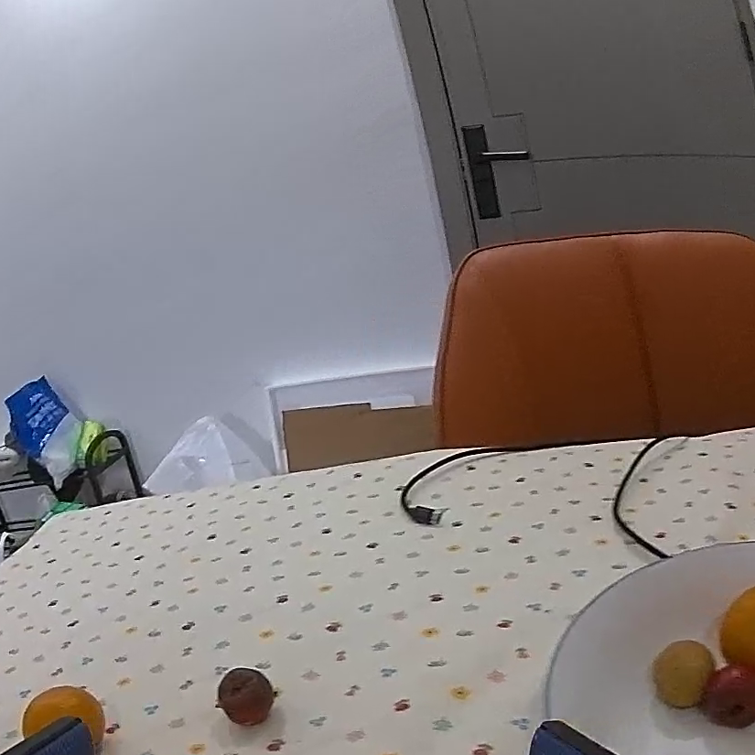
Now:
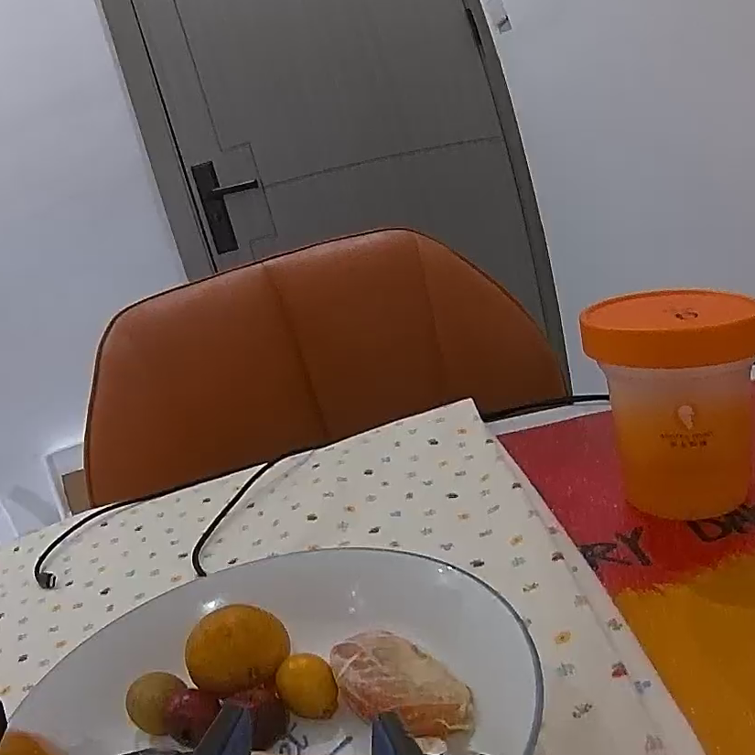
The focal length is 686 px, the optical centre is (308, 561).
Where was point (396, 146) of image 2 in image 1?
[665, 145]
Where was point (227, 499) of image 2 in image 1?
[617, 468]
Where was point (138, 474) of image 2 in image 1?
[492, 423]
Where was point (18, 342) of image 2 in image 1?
[257, 270]
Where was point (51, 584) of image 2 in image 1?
[432, 521]
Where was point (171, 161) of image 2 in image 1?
[442, 117]
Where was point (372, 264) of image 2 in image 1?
[718, 264]
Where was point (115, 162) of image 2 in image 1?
[382, 107]
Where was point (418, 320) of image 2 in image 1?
out of view
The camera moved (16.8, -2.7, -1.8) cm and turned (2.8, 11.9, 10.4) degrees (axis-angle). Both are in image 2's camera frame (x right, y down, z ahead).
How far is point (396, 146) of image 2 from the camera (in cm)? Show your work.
Match in image 1: (665, 145)
Lens distortion: too large to triangulate
Depth ≈ 142.2 cm
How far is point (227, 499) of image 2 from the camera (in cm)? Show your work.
Match in image 1: (617, 468)
Lens distortion: too large to triangulate
Depth ≈ 51.0 cm
